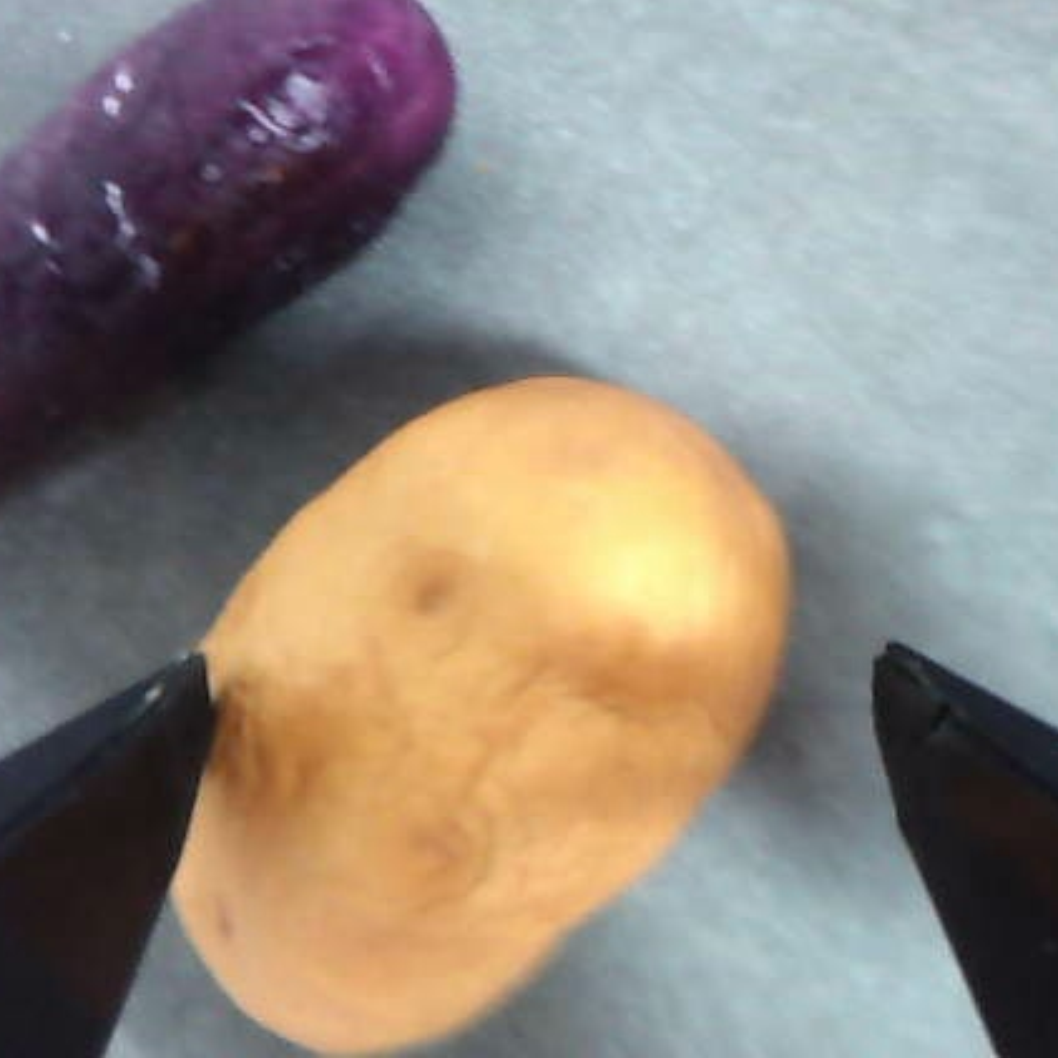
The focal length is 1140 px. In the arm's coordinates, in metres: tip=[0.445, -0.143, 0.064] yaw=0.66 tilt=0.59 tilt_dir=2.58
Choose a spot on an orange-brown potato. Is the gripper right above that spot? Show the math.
Orange-brown potato: pixel (503, 679)
Where the gripper would land: (546, 687)
Gap right in the image ~ -0.004 m
Gap up in the image ~ 0.000 m
Image right, in the arm's axes = (cos(yaw), sin(yaw)) = (cos(0.66), sin(0.66)) = (0.790, 0.613)
Image up, in the arm's axes = (-sin(yaw), cos(yaw)) = (-0.613, 0.790)
Move = gap right * image right + gap up * image up = -0.004 * (0.790, 0.613) + 0.000 * (-0.613, 0.790) = (-0.003, -0.002) m
New position = tip + move = (0.445, -0.143) + (-0.003, -0.002) = (0.442, -0.145) m
Length of the move = sqrt((-0.003)**2 + (-0.002)**2) = 0.004 m
Lined up (within 0.02 m)? 0.004 < 0.02, so yes
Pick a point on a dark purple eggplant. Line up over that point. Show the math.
Dark purple eggplant: pixel (76, 257)
Where the gripper would land: (546, 687)
Gap right in the image ~ -0.072 m
Gap up in the image ~ 0.062 m
Image right, in the arm's axes = (cos(yaw), sin(yaw)) = (cos(0.66), sin(0.66)) = (0.790, 0.613)
Image up, in the arm's axes = (-sin(yaw), cos(yaw)) = (-0.613, 0.790)
Move = gap right * image right + gap up * image up = -0.072 * (0.790, 0.613) + 0.062 * (-0.613, 0.790) = (-0.095, 0.005) m
New position = tip + move = (0.445, -0.143) + (-0.095, 0.005) = (0.350, -0.138) m
Length of the move = sqrt((-0.095)**2 + 0.005**2) = 0.095 m
Lined up already (within 0.02 m)? 0.095 >= 0.02, so no
